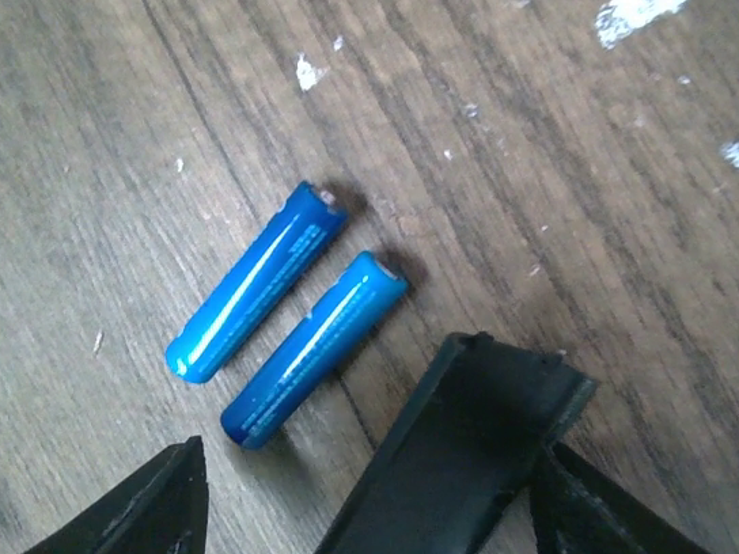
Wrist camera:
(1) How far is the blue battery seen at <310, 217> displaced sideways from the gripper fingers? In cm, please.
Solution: 1.4 cm to the left, more or less.
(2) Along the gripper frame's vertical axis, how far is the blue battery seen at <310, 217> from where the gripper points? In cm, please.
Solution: Move 4.4 cm up.
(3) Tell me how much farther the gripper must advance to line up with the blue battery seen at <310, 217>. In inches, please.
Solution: About 0.5 in.
